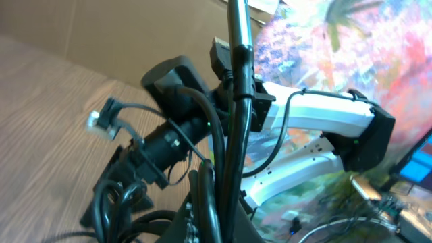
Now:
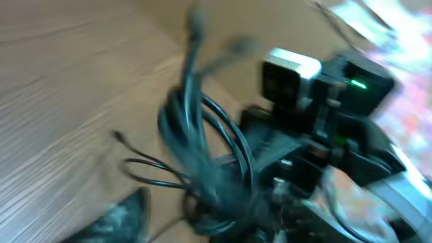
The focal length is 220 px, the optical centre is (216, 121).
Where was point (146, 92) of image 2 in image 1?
[84, 131]
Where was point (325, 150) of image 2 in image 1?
moved
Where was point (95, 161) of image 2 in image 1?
[53, 219]
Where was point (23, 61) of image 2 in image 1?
out of view
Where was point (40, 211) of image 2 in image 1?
out of view
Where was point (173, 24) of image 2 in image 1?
[87, 56]
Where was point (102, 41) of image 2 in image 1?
[14, 99]
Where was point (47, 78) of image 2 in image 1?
out of view
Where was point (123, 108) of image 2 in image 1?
[65, 156]
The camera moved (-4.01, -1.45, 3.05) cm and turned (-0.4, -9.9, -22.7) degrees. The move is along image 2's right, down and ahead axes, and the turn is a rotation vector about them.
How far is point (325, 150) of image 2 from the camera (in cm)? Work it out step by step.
Match in image 1: it moved, so can't triangulate
Depth by eye: about 19.8 cm
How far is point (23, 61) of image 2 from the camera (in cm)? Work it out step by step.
Match in image 1: out of view, so can't triangulate
Depth by eye: about 42.5 cm
